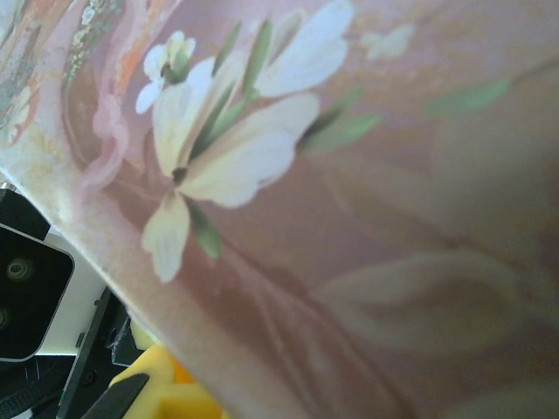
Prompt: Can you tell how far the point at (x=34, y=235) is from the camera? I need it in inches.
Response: 5.1 inches from the camera.

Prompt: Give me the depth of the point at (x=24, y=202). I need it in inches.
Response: Depth: 5.1 inches.

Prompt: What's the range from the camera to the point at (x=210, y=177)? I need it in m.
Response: Roughly 0.073 metres from the viewpoint.

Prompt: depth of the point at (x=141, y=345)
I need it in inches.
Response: About 5.2 inches from the camera.

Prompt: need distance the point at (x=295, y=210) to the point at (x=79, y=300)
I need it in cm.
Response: Around 12.3 centimetres.

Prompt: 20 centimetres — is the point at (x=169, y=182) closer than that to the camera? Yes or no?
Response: yes

